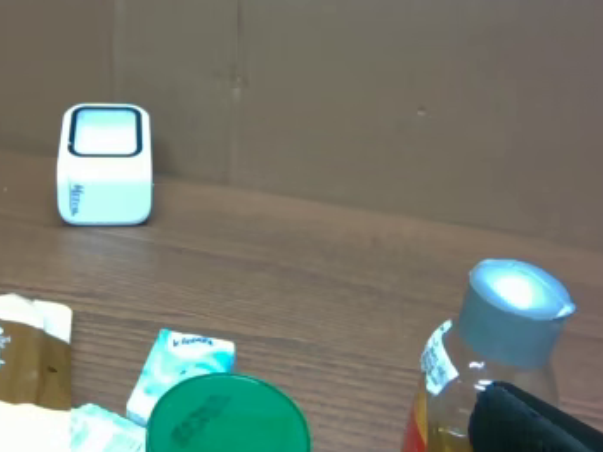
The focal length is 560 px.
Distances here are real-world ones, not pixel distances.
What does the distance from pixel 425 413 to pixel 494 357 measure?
36 millimetres

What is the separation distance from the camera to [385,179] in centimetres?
61.7

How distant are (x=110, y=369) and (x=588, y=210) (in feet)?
1.58

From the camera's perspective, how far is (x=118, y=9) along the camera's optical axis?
1.910ft

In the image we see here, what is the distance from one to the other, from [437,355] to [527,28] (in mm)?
422

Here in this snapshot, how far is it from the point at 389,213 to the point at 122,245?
288 mm

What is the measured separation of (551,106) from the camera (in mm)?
564

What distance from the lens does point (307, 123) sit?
0.60 meters

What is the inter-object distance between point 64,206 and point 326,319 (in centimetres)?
26.3

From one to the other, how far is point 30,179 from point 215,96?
23.1cm

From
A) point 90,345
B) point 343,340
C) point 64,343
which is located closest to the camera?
point 64,343

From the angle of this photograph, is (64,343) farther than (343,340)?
No

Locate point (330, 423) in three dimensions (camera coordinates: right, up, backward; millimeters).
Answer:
(15, -117, -346)

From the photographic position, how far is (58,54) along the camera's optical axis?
0.61m

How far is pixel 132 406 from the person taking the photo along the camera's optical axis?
300mm

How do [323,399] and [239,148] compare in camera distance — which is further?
[239,148]

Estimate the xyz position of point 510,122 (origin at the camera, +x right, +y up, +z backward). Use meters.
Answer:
(0.196, 0.100, -0.575)

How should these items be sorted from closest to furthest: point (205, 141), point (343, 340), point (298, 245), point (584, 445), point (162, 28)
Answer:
point (584, 445), point (343, 340), point (298, 245), point (162, 28), point (205, 141)

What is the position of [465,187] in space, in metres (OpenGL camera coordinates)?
(0.163, 0.040, -0.609)

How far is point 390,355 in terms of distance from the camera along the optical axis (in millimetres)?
411

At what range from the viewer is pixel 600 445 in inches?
3.13

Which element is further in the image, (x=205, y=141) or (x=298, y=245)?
(x=205, y=141)

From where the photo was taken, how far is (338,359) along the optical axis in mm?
400
